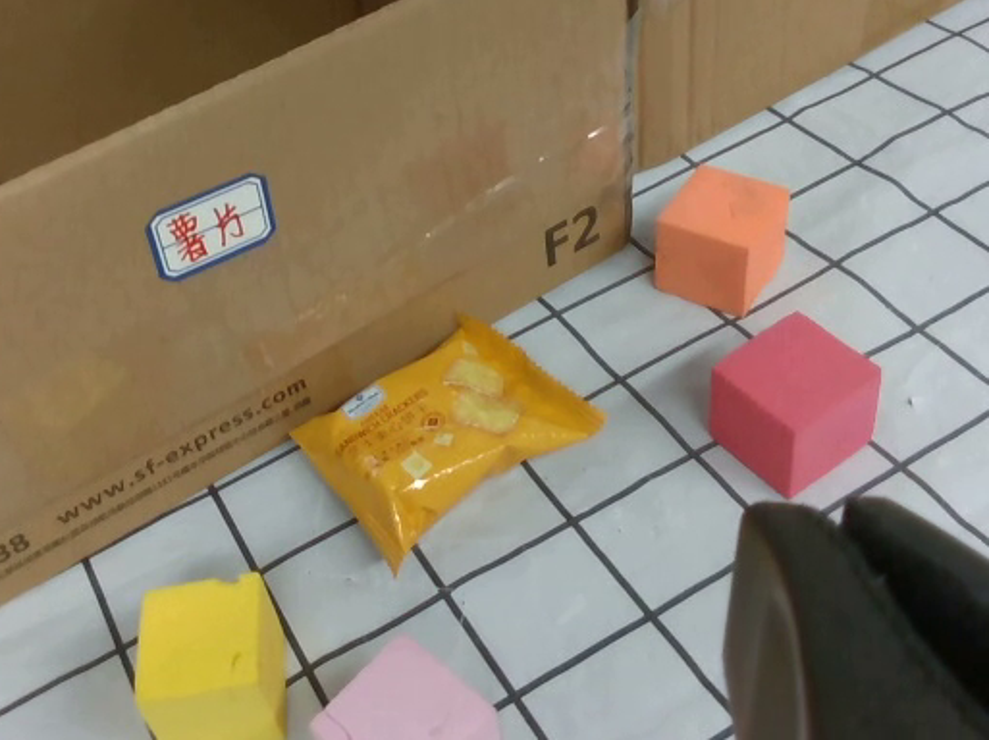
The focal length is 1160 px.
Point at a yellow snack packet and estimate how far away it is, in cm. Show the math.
Pixel: (463, 413)
Edges: (345, 501), (536, 368)
Span in pixels = sqrt((536 - 345)^2 + (501 - 368)^2) = 233 px
True span ≈ 7.8 cm
Distance = focal length * true span / span in pixels = 1160 * 7.8 / 233 = 38.8 cm
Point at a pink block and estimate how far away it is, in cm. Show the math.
Pixel: (793, 394)
Edges: (744, 464), (842, 342)
Span in pixels = sqrt((842 - 744)^2 + (464 - 342)^2) = 156 px
True span ≈ 4.8 cm
Distance = focal length * true span / span in pixels = 1160 * 4.8 / 156 = 35.7 cm
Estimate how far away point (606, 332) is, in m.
0.426
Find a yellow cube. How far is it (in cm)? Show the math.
Pixel: (211, 654)
Edges: (137, 657), (284, 657)
Span in pixels = 284 - 137 = 147 px
True span ≈ 4.4 cm
Distance = focal length * true span / span in pixels = 1160 * 4.4 / 147 = 34.7 cm
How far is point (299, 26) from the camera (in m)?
0.553
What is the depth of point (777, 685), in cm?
9.7
